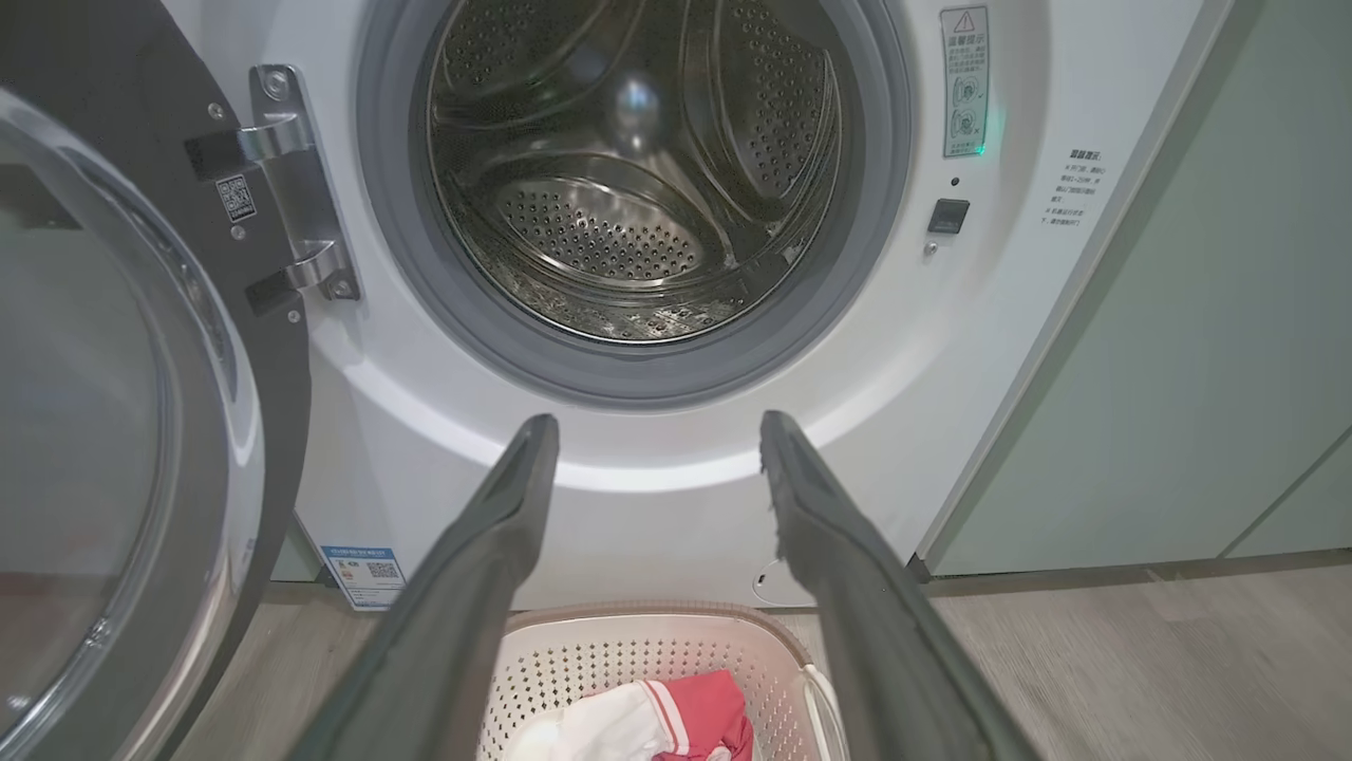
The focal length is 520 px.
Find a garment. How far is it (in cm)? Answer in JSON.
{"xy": [678, 720], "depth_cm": 45.0}
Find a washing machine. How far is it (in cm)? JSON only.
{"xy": [401, 223], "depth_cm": 32.6}
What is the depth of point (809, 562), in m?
0.081
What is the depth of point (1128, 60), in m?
0.272
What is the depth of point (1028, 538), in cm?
55.2
